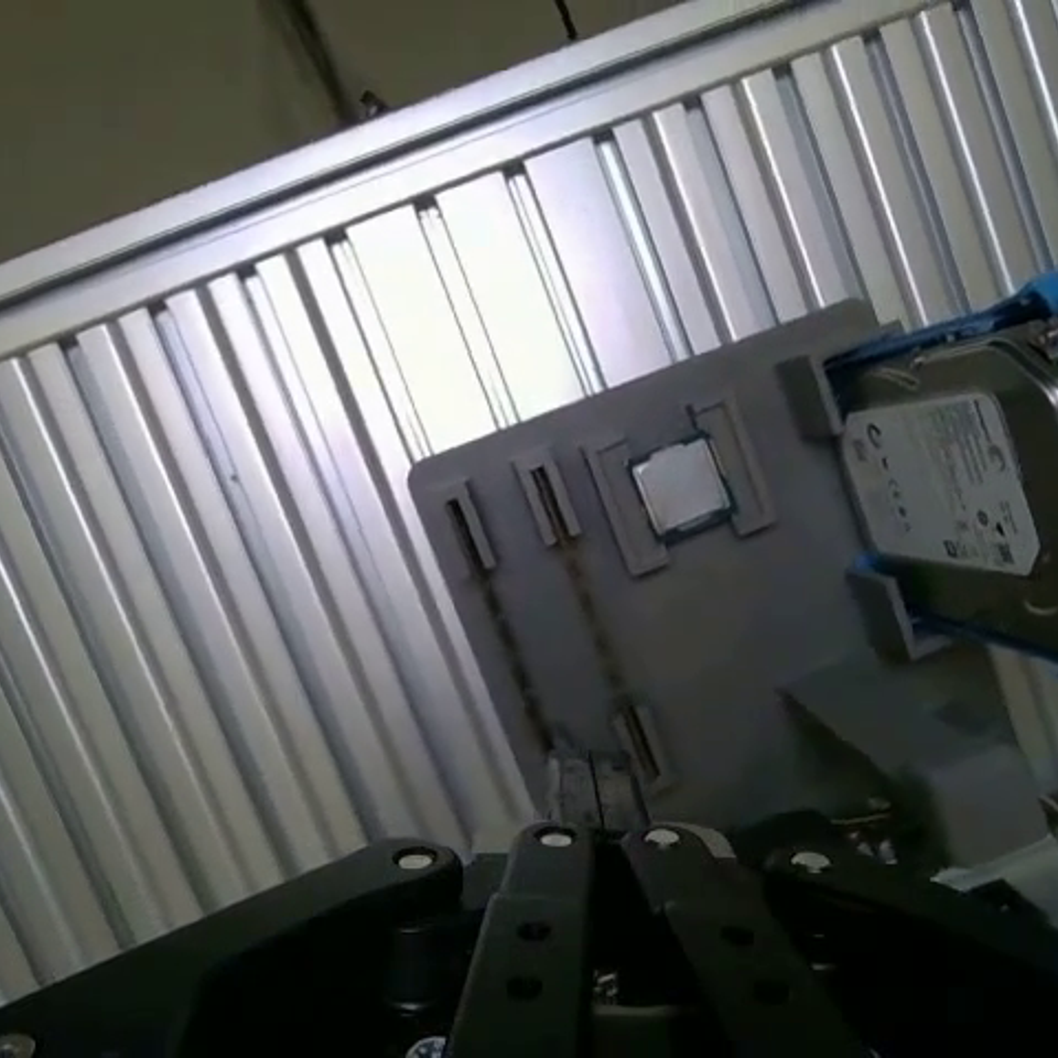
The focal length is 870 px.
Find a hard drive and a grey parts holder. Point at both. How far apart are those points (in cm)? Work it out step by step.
Hard drive: at (1006, 483), depth: about 25.3 cm
Grey parts holder: at (649, 545), depth: about 35.5 cm
Offset in the image plane: about 9.2 cm
Depth offset = 35.5 - 25.3 = 10.2 cm
Straight-line distance = sqrt(offset in the image plane^2 + depth offset^2) = sqrt(9.2^2 + 10.2^2) = 13.7 cm
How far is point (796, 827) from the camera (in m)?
0.335
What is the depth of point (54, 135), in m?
1.009
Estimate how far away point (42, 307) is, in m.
0.353
